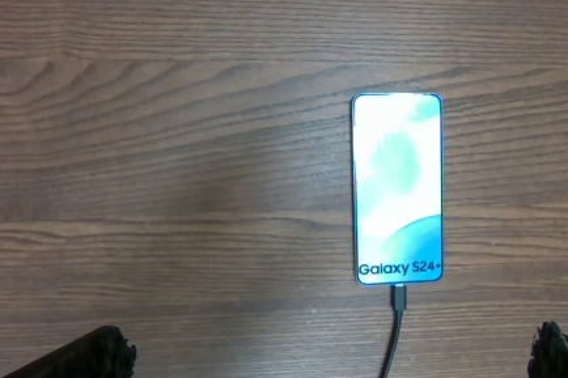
From the tips of the fingers, how far is it to the phone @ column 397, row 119 (cm)?
Answer:
approx 27.4 cm
